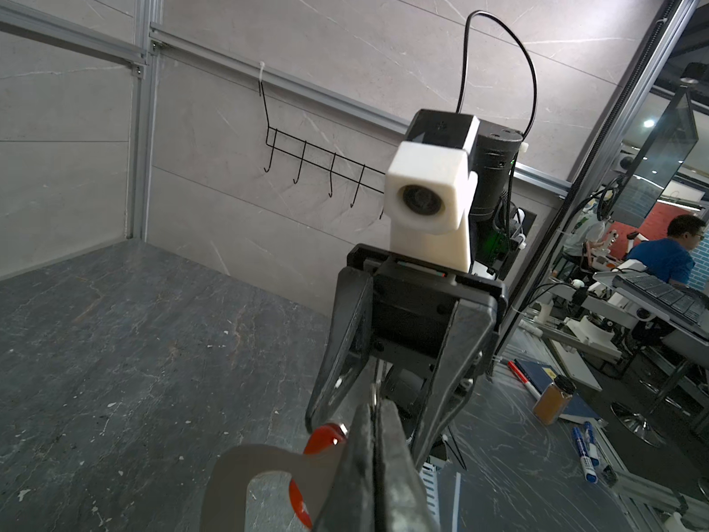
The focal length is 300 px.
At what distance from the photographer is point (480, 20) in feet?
1.870

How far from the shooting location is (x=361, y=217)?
756 millimetres

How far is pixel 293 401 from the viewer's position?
54.8 cm

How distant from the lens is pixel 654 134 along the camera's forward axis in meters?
0.426

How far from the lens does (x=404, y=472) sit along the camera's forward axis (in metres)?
0.071

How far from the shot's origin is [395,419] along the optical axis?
0.089 metres

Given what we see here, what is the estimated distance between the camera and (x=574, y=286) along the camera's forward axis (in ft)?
2.203

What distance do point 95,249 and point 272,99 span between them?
1.770 ft

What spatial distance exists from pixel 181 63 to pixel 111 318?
1.812 ft

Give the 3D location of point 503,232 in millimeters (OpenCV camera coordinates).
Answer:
(142, -30, 271)

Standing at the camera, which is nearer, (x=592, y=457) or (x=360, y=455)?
(x=360, y=455)

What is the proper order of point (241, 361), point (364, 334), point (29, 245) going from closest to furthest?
point (364, 334)
point (241, 361)
point (29, 245)

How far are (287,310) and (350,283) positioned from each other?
62.4cm

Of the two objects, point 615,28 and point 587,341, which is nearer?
point 615,28

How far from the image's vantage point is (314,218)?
2.570 ft

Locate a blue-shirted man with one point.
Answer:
[663,260]

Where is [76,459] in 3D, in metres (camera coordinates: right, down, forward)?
(-0.332, 0.216, 0.395)

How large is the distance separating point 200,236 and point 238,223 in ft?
0.405
